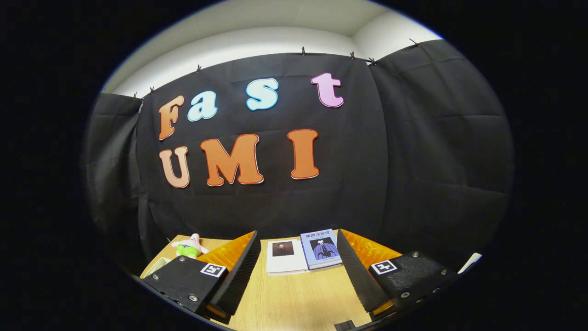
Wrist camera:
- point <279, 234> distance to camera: 0.848 meters
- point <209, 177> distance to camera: 0.759 meters
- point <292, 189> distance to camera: 0.816 meters
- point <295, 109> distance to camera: 0.752 meters
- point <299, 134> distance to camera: 0.776 meters
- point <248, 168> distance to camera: 0.771 meters
